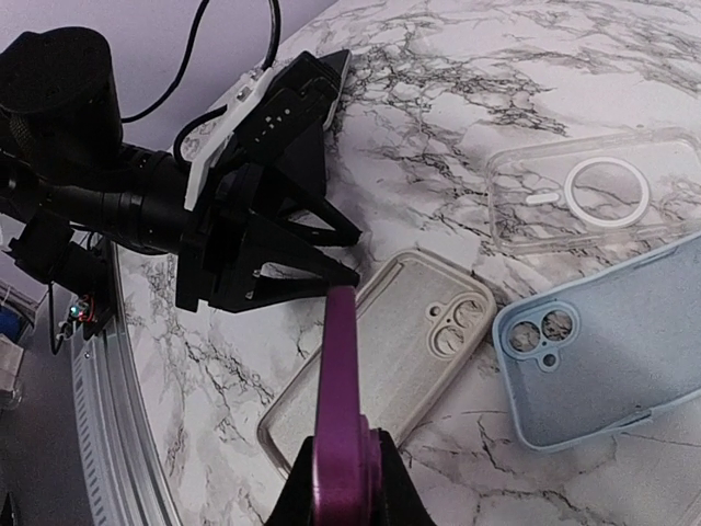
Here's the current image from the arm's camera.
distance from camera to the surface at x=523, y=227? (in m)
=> 0.204
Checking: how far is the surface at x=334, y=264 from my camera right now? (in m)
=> 0.211
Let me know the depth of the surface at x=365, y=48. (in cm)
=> 42.4
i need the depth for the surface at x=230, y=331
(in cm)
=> 27.9
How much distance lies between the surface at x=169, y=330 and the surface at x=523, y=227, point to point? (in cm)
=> 30.1
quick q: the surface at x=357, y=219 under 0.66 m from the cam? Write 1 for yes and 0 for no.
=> 1
